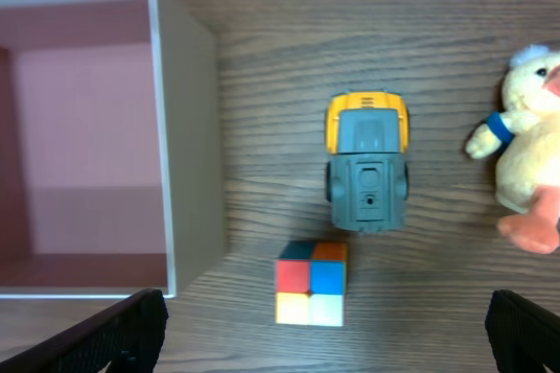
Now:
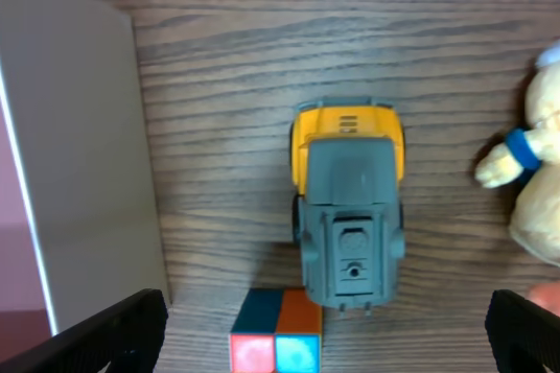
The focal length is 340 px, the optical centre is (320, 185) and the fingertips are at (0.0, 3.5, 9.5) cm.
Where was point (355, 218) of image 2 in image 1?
[370, 162]
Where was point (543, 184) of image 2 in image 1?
[512, 148]
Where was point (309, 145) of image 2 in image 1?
[340, 114]
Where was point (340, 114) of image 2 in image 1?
[361, 96]
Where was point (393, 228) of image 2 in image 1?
[398, 173]
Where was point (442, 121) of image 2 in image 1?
[440, 110]
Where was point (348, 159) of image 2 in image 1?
[366, 121]
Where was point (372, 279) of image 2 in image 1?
[383, 208]
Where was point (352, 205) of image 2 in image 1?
[368, 153]
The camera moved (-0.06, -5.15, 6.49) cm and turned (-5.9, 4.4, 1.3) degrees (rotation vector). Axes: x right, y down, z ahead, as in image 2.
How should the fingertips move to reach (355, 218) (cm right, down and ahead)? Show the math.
In image 1: (370, 162)
Lens distortion: small
Corrected for the turn = (370, 162) rotated by (5.9, -4.4, -1.3) degrees = (343, 126)
Disparity in y = 126 - 218 = -92 px
Pixels from centre = 126 - 185 = -59 px
Depth = (focal length × move down - pixels from centre × move ahead) / disparity = (340 × (-5.15) - (-59) × 6.49) / (-92) = (-1751 - (-382.91)) / (-92) = -1368.09 / (-92) = 14.9 cm
Right of the camera = (x - centre x) × depth / focal length = (355 - 320) × 14.9 / 340 = 1.5 cm
Down from the camera = (y - centre y) × depth / focal length = (218 - 185) × 14.9 / 340 = 1.4 cm
From the fingertips = (right, down, depth) - fingertips = (1.5, 1.4, 14.9) - (0.0, 3.5, 9.5) = (1.5, -2.1, 5.4) cm
Between the fingers? no
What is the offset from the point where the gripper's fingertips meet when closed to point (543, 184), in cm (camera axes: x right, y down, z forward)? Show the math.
In image 1: (512, 148)
Lens distortion: small
Corrected for the turn = (512, 148) rotated by (5.9, -4.4, -1.3) degrees = (481, 110)
Disparity in y = 110 - 184 = -74 px
Pixels from centre = 110 - 185 = -75 px
Depth = (focal length × move down - pixels from centre × move ahead) / disparity = (340 × (-5.15) - (-75) × 6.49) / (-74) = (-1751 - (-486.75)) / (-74) = -1264.25 / (-74) = 17.1 cm
Right of the camera ≈ 11.4 cm
Down from the camera ≈ -0.1 cm
From the fingertips = (right, down, depth) - fingertips = (11.4, -0.1, 17.1) - (0.0, 3.5, 9.5) = (11.4, -3.6, 7.6) cm
Between the fingers? no
